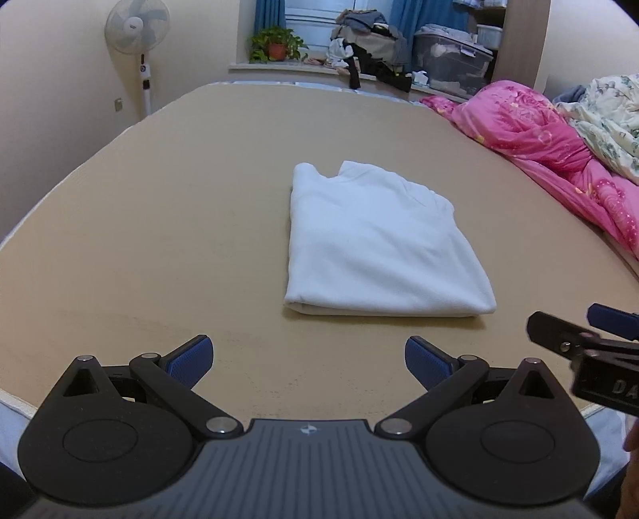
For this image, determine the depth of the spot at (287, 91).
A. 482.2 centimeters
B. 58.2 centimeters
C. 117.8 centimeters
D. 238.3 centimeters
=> C
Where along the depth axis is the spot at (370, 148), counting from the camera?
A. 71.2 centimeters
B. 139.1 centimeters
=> A
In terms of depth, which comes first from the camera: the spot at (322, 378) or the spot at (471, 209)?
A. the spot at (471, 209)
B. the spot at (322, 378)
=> B
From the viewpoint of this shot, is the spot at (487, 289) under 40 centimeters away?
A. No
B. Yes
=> B
